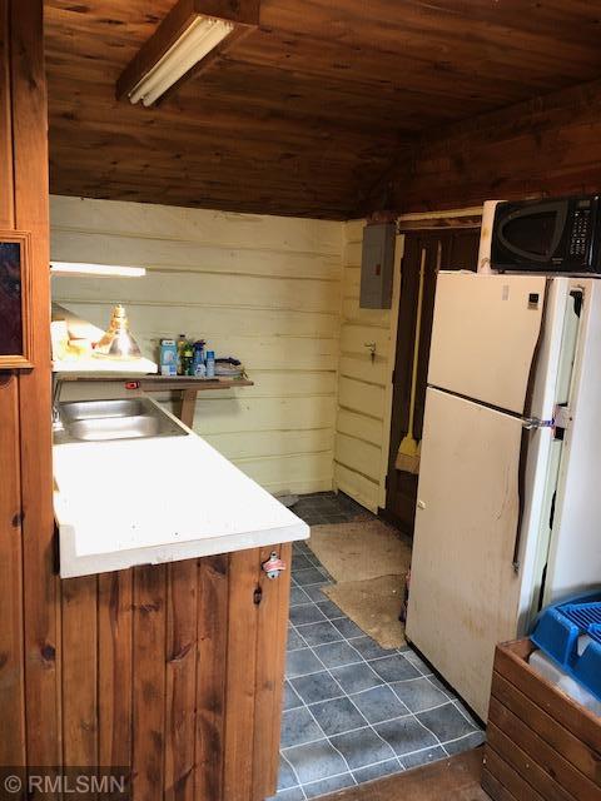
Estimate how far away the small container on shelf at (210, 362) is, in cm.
427.3
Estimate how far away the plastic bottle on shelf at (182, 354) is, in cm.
424.6
